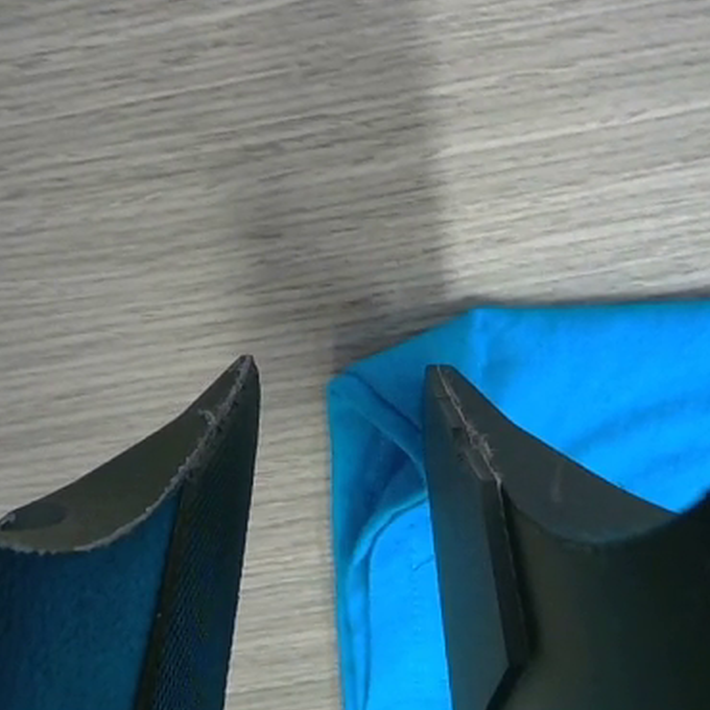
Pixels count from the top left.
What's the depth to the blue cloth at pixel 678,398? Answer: Around 0.166 m.
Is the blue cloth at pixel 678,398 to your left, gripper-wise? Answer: No.
